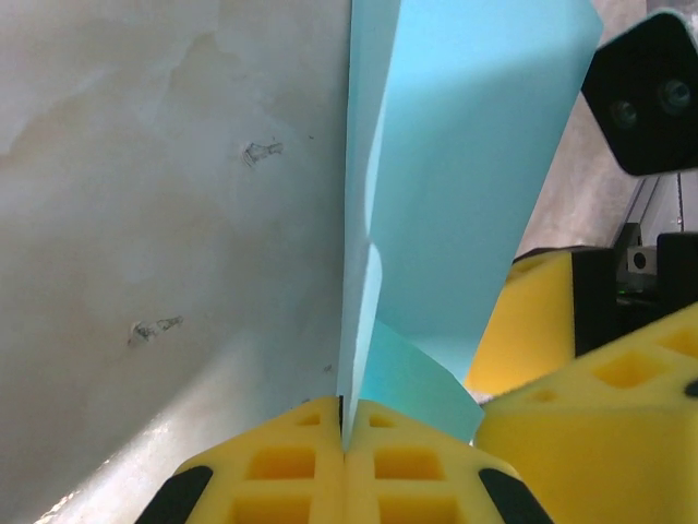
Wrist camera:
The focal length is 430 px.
Which one is closer to the lens, pixel (253, 86) or the paper at pixel (458, 197), in this image?
pixel (253, 86)

In terms of distance to the camera, which is greater: pixel (693, 323) or pixel (417, 100)?
pixel (417, 100)

Quick sanity check: pixel (145, 74) more than 7 inches out from the camera? Yes or no?
no

Find which of pixel (185, 130) and pixel (434, 322) lies farther from the camera.
pixel (434, 322)

Work out how far the paper at pixel (458, 197) is from pixel (145, 74). Report lengths in inches. A rough figure will do.
approximately 4 inches

What's the depth of pixel (48, 337) in this frame, in inches? A rough figure will do.
approximately 3 inches

